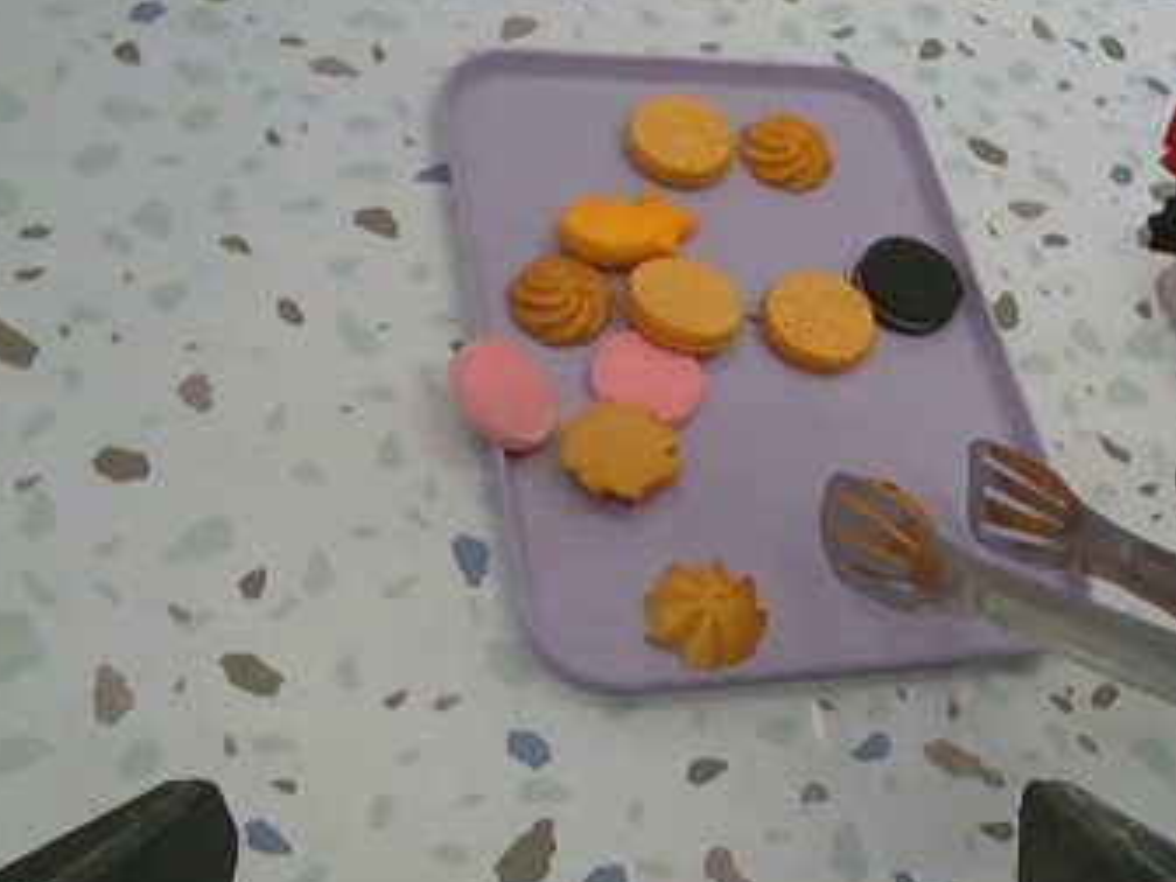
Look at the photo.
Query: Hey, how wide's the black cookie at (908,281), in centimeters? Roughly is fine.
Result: Close to 4 cm.
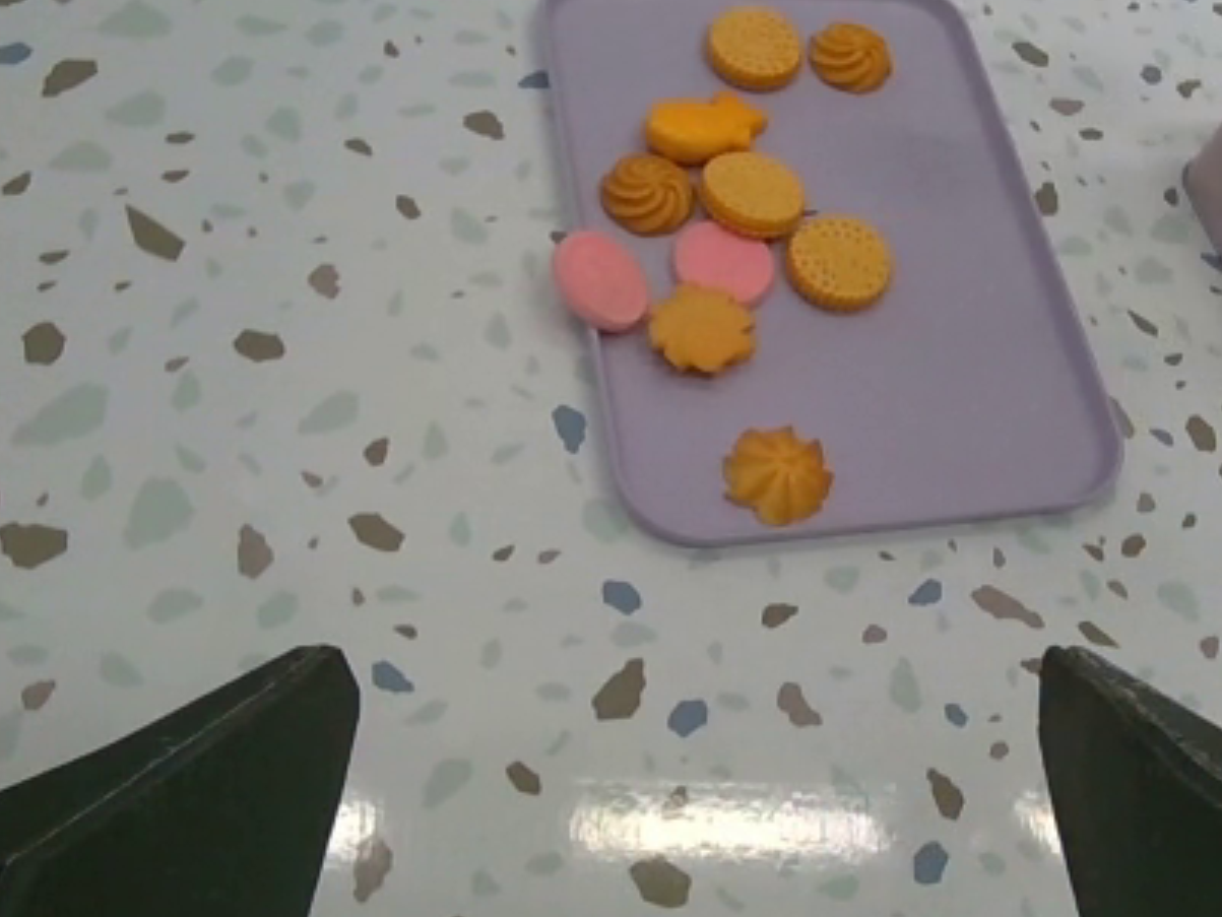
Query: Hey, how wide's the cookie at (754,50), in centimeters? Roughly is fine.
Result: Close to 4 cm.
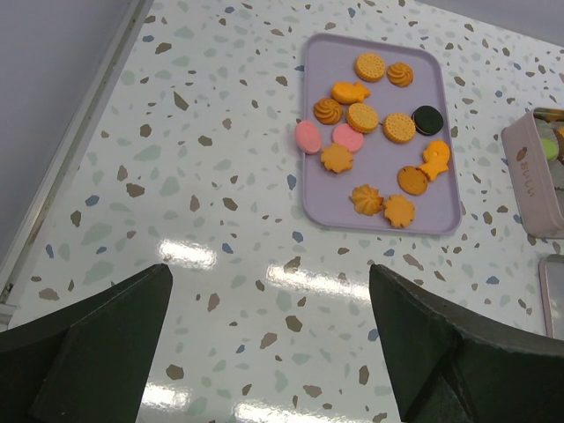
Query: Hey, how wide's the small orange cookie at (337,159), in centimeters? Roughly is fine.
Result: Close to 4 cm.
